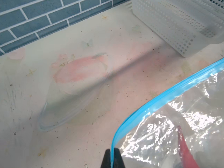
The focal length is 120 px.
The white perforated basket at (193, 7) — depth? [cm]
About 46.1 cm
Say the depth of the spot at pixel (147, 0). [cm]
About 36.1 cm
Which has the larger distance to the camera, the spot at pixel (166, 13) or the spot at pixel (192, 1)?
The spot at pixel (192, 1)
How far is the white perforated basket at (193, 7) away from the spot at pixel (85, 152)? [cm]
About 59.7 cm
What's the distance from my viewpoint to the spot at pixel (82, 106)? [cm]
About 31.1 cm
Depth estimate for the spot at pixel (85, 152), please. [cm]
About 26.3 cm
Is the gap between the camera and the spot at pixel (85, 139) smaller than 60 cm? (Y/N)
Y
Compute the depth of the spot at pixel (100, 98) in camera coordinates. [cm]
About 32.1 cm
